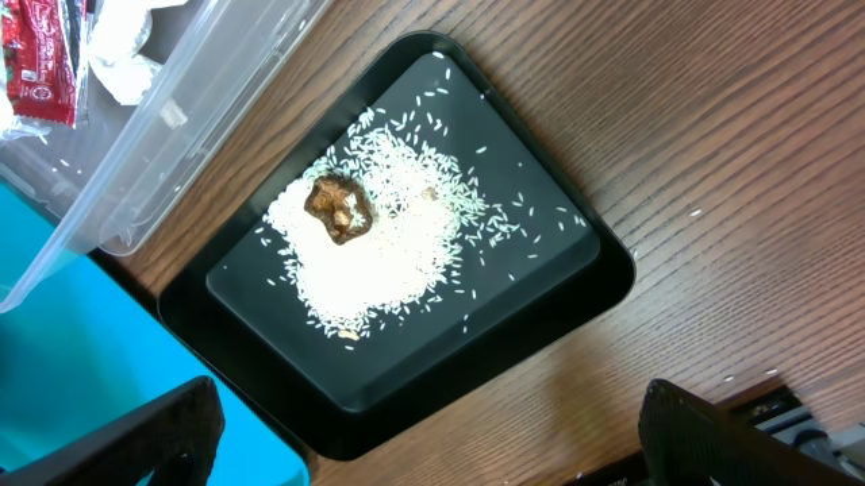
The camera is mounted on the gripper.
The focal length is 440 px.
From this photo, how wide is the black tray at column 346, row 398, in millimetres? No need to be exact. 271
